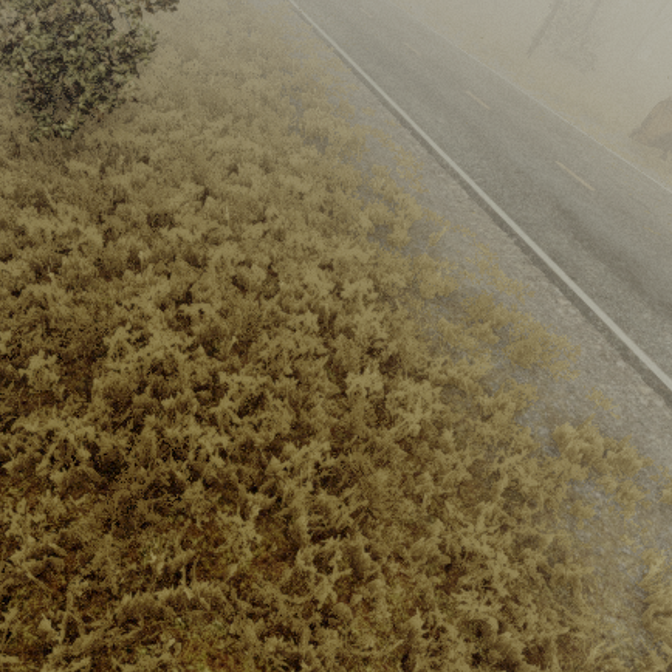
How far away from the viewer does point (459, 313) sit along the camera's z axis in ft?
26.9

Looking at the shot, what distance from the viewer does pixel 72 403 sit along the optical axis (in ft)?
16.6

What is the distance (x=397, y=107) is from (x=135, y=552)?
13.4 metres

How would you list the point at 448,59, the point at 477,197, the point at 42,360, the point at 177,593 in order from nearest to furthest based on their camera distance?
1. the point at 177,593
2. the point at 42,360
3. the point at 477,197
4. the point at 448,59

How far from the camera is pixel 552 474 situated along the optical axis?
6215mm

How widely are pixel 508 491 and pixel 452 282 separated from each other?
3397mm

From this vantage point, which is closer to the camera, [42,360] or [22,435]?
[22,435]

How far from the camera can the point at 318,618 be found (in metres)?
4.43

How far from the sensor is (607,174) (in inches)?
553

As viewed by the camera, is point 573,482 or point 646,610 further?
point 573,482

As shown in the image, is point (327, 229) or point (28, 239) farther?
point (327, 229)

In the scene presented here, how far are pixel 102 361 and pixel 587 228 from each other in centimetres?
1029

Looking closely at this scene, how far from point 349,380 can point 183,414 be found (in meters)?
2.02

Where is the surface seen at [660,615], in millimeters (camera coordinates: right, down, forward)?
(3327, 2844, 5490)

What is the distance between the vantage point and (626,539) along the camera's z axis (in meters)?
5.95

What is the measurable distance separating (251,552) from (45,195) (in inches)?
253

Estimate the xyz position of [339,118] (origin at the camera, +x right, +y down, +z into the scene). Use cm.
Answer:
(9, -563, 1232)

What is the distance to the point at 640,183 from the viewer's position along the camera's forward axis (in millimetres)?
14271

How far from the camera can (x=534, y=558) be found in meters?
5.49

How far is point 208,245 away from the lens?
24.8 feet

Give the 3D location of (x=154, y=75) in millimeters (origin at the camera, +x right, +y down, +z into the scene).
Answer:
(-4596, -6597, 11817)

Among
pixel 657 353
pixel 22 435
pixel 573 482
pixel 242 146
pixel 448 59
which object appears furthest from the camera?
pixel 448 59

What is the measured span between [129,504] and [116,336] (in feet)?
6.64
